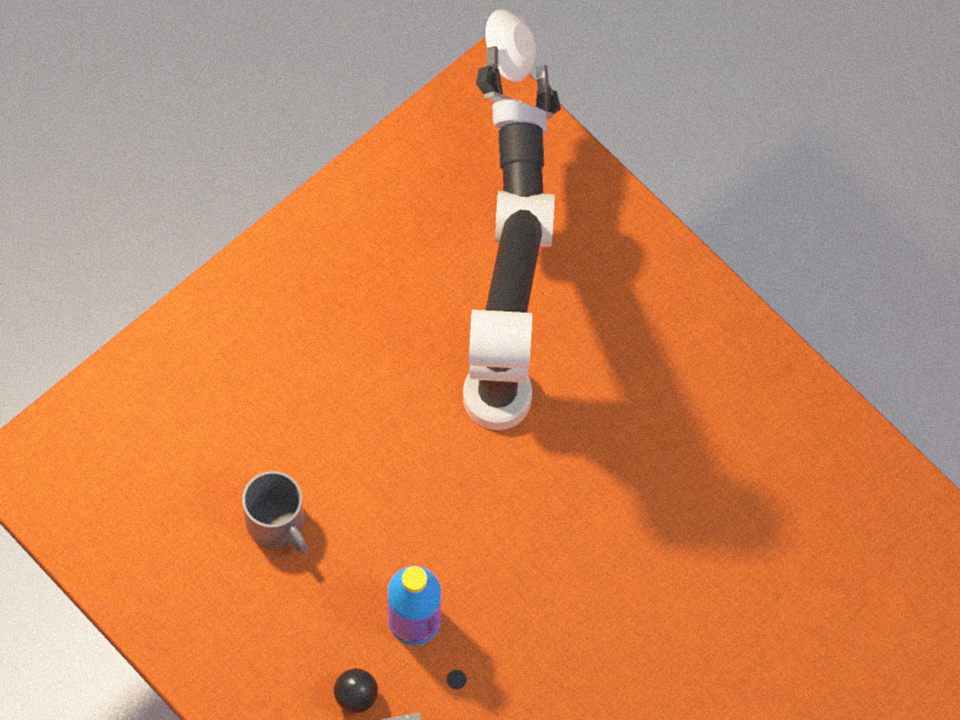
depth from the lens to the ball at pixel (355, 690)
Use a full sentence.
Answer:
The ball at pixel (355, 690) lies at roughly 14.2 ft from the camera.
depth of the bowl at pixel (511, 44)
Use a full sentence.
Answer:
The bowl at pixel (511, 44) lies at roughly 14.9 ft from the camera.
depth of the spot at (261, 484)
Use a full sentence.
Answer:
The spot at (261, 484) lies at roughly 14.6 ft from the camera.
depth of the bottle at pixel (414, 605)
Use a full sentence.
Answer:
The bottle at pixel (414, 605) lies at roughly 14.1 ft from the camera.
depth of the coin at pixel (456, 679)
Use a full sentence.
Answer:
The coin at pixel (456, 679) lies at roughly 14.4 ft from the camera.
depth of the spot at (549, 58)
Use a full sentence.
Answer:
The spot at (549, 58) lies at roughly 18.9 ft from the camera.
